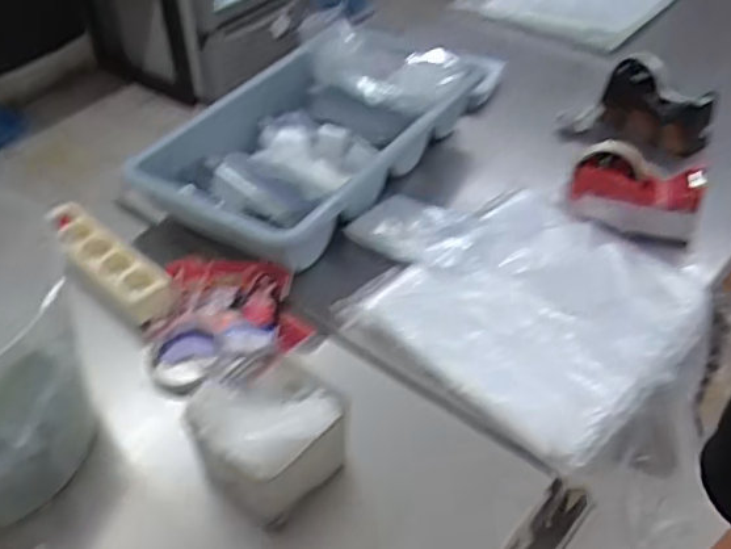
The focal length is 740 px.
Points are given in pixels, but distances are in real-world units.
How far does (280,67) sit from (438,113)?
0.25 m

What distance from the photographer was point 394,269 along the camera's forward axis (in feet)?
2.93

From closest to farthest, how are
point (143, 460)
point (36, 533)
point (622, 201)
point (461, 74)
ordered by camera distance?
point (36, 533) → point (143, 460) → point (622, 201) → point (461, 74)

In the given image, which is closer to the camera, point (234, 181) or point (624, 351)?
point (624, 351)

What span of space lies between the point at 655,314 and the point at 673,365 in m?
0.08

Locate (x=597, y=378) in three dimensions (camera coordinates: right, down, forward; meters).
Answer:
(0.240, 0.108, 0.786)

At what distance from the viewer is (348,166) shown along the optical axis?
1.02 meters

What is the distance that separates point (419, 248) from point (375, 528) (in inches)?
13.65

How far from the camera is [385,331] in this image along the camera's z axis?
0.82 meters

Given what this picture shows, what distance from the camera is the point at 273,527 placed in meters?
0.67

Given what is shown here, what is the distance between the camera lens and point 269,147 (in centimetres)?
102.5

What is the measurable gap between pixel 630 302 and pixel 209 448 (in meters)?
0.51

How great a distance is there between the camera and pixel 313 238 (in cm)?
87.1

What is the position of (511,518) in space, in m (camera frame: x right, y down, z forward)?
(0.134, 0.225, 0.695)

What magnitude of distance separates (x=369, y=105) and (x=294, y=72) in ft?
0.43

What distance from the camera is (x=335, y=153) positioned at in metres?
1.02

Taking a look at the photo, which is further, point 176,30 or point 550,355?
point 176,30

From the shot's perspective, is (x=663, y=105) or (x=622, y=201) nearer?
(x=622, y=201)

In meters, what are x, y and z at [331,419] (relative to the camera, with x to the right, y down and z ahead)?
(-0.031, 0.129, 0.661)

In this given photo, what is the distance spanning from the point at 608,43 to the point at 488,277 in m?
0.71

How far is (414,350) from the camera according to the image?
801 mm

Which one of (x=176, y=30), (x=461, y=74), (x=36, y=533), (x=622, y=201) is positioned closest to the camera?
(x=36, y=533)

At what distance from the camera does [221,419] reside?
0.66 m
